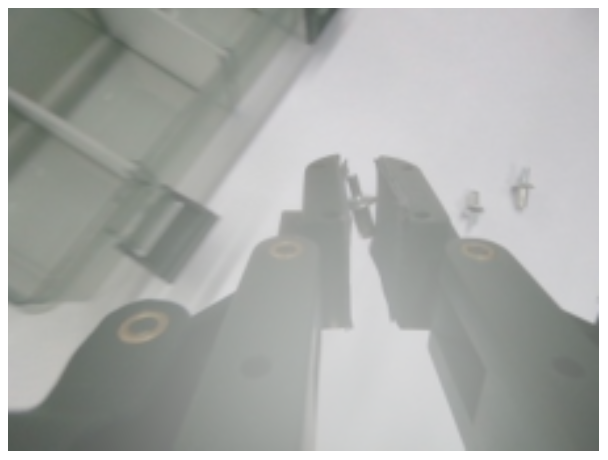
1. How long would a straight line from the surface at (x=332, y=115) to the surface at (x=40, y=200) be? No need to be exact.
The surface at (x=332, y=115) and the surface at (x=40, y=200) are 12 centimetres apart.
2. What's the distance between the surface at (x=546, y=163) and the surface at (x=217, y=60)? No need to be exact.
The distance from the surface at (x=546, y=163) to the surface at (x=217, y=60) is 16 centimetres.
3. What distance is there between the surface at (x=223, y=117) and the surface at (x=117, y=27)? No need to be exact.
Going straight from the surface at (x=223, y=117) to the surface at (x=117, y=27) covers 5 centimetres.
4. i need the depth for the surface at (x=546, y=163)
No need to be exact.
The distance between the lens and the surface at (x=546, y=163) is 19 centimetres.
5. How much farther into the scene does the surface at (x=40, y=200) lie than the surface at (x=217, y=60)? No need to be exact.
From the camera, the surface at (x=40, y=200) is more distant than the surface at (x=217, y=60) by 2 centimetres.
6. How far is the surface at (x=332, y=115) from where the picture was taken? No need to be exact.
The surface at (x=332, y=115) sits 18 centimetres from the camera.
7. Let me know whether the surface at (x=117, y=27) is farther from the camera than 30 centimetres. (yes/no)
no
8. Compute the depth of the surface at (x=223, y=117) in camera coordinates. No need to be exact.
In camera coordinates, the surface at (x=223, y=117) has a depth of 17 centimetres.
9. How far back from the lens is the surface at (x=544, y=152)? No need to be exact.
From where the picture was taken, the surface at (x=544, y=152) is about 19 centimetres away.
